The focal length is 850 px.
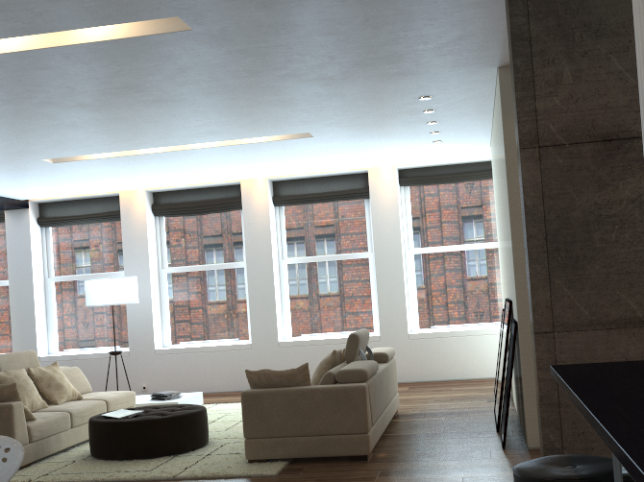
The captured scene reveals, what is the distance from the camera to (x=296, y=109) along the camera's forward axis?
777 cm

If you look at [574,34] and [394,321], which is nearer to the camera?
[574,34]

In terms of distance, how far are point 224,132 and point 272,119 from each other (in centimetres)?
71

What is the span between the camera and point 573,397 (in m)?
2.80

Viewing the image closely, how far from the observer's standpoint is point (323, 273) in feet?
40.4

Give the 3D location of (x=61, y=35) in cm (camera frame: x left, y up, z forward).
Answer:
(165, 130, 546)

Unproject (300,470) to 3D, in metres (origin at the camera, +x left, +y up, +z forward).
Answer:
(0.16, -1.73, 6.36)

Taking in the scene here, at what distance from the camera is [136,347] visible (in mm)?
12420

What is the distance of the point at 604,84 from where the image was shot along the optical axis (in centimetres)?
458

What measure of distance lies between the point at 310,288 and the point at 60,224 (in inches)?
157

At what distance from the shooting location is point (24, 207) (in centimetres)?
1273

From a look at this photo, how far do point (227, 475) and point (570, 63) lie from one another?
3.80 m

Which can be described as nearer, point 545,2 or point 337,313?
point 545,2

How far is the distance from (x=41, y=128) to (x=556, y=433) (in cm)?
542

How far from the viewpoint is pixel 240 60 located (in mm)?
6032

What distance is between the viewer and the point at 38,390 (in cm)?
861

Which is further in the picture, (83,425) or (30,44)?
(83,425)

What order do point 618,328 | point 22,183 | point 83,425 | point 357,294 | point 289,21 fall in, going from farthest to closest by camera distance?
point 357,294 → point 22,183 → point 83,425 → point 289,21 → point 618,328

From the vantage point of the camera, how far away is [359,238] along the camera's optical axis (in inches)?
483

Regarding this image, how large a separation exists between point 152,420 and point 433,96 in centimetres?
374

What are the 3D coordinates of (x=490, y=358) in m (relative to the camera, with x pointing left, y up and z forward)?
(-2.29, -1.60, 11.49)

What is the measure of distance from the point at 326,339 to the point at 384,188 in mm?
2262

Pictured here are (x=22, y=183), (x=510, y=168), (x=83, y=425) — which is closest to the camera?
(x=510, y=168)
